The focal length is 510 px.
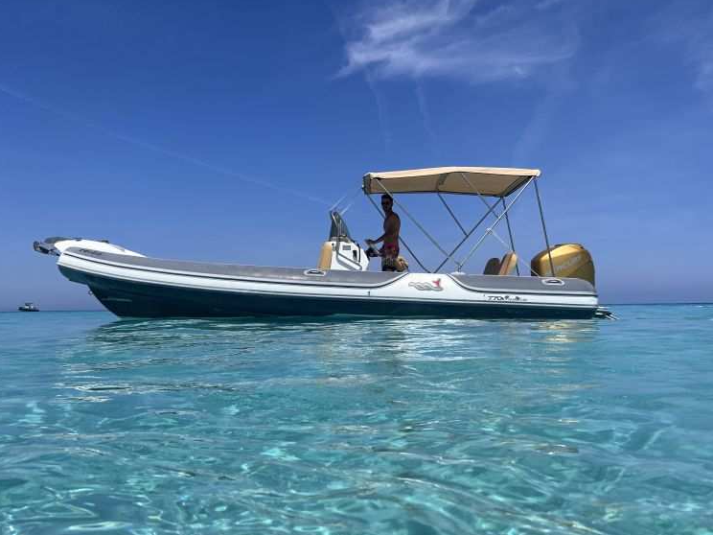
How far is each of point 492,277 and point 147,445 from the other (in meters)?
9.36

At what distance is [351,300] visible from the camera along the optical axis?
32.8ft

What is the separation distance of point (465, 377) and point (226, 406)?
5.82 ft

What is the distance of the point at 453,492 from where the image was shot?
1.68 m

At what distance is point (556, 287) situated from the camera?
11.0m

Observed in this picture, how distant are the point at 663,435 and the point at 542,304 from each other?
28.9 feet

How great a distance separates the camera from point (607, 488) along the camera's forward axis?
5.73 feet

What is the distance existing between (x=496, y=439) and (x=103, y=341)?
611 centimetres

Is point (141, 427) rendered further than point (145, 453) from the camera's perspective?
Yes

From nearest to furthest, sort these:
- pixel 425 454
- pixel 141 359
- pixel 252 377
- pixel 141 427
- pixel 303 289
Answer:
pixel 425 454 < pixel 141 427 < pixel 252 377 < pixel 141 359 < pixel 303 289

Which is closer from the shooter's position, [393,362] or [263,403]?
[263,403]

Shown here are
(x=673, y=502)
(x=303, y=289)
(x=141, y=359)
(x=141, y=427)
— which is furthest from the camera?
(x=303, y=289)

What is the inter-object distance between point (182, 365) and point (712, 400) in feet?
12.9

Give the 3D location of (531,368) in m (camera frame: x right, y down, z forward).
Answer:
(1.44, 0.84, 4.20)

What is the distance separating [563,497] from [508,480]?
0.19 m

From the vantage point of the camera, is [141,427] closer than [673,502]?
No

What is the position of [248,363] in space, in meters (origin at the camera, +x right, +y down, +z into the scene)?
(-0.97, 0.87, 4.48)

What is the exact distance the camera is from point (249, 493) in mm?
1668

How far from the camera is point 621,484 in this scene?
1.78 metres

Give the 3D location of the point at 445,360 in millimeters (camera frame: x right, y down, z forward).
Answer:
(799, 848, 4579)

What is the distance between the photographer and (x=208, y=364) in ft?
14.7

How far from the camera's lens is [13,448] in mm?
2152

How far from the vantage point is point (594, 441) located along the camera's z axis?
2.23m
